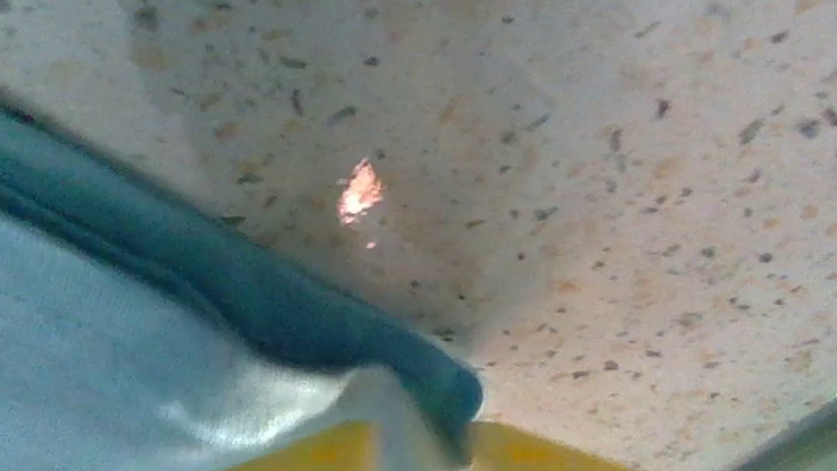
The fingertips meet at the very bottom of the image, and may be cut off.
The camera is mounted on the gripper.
How distant is the shirt at <51, 343> from the gripper fingertips? Tell me briefly.
Answer: The fingertips are 5.6 cm from the shirt at <51, 343>.
